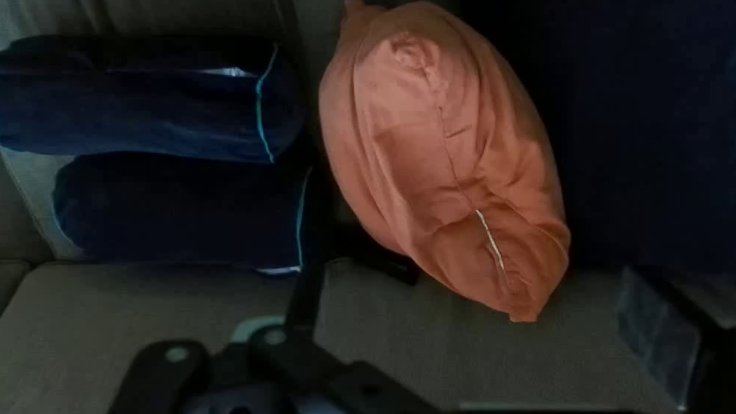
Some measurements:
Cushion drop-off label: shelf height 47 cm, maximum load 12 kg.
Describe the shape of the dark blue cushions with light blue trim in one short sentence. They are roughly cylindrical, like rolls.
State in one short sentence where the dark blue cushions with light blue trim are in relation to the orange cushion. They are to the left of the orange cushion.
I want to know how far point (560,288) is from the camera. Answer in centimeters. 71.2 cm
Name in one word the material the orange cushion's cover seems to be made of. Fabric
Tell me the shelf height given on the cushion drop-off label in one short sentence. The shelf height is 47 cm.
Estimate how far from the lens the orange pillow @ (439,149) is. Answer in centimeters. 59.5 cm
